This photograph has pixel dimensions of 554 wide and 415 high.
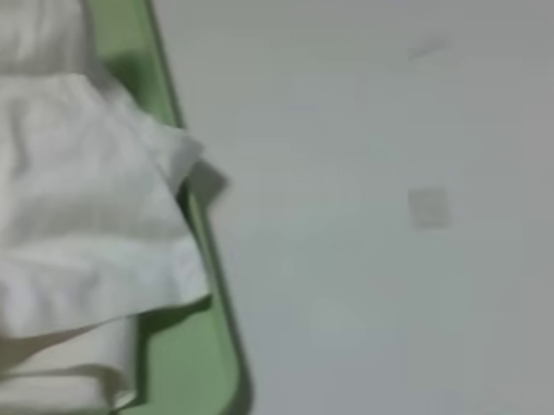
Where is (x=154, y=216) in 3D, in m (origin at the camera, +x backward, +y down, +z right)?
(-0.550, 0.005, -0.062)

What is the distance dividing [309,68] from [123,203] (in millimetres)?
169

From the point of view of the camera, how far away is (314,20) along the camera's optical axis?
68.8cm

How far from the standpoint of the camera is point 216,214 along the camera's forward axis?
0.587 metres

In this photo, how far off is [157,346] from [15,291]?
0.239ft

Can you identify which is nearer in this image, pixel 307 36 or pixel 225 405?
pixel 225 405

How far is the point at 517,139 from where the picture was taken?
2.029 feet

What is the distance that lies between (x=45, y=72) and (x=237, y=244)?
0.447 ft

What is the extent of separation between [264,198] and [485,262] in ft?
0.410

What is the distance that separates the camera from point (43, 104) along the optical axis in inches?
22.20

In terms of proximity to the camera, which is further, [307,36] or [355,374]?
[307,36]

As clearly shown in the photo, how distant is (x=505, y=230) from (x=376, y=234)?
69mm

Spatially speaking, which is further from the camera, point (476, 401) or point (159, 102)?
point (159, 102)

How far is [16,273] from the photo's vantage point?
51.8 centimetres

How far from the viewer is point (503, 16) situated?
68.7 centimetres

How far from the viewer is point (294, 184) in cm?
60.0

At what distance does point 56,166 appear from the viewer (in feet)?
1.799

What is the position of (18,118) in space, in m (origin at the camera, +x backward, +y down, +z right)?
(-0.555, -0.045, -0.131)

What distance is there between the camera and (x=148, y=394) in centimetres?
51.2

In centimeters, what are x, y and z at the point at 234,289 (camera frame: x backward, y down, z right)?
(-55.4, 4.2, -2.2)

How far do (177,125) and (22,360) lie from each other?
0.177 metres
